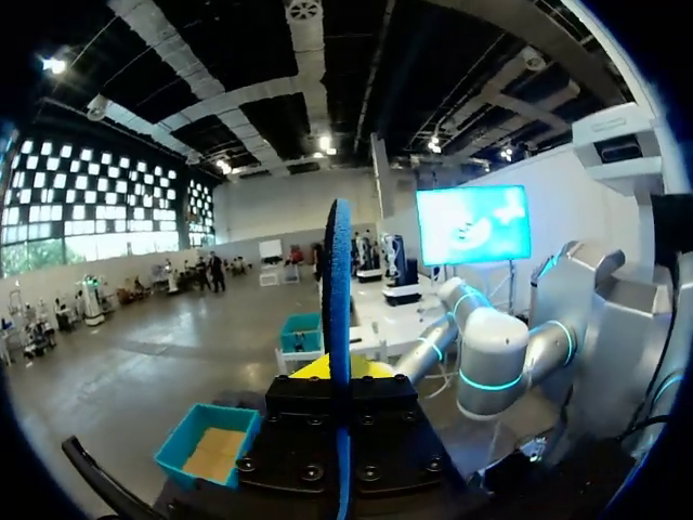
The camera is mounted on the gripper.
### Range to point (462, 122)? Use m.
~5.91m

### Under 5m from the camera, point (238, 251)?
No

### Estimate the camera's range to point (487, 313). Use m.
~0.35m

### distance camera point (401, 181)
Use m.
~7.87m

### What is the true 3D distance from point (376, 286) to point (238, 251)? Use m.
~5.85m

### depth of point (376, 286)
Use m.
~5.73m

